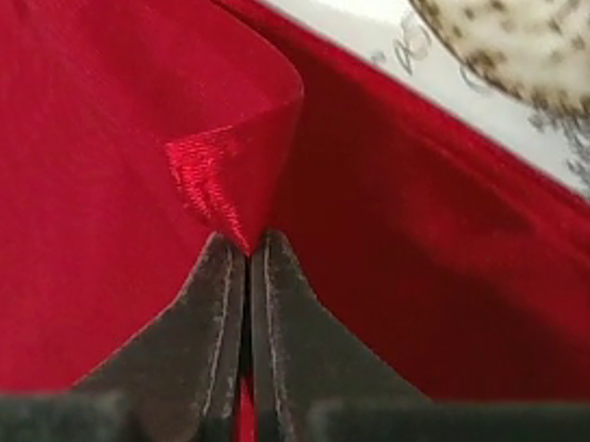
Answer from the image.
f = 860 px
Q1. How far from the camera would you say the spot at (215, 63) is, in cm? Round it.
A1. 21 centimeters from the camera.

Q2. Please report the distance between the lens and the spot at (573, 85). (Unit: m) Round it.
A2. Approximately 0.15 meters.

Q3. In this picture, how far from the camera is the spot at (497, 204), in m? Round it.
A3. 0.16 meters from the camera.

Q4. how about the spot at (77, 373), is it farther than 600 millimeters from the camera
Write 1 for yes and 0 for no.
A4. 0

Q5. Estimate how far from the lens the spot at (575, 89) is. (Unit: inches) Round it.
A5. That's 6 inches.

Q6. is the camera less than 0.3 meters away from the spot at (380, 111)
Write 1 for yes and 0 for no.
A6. 1

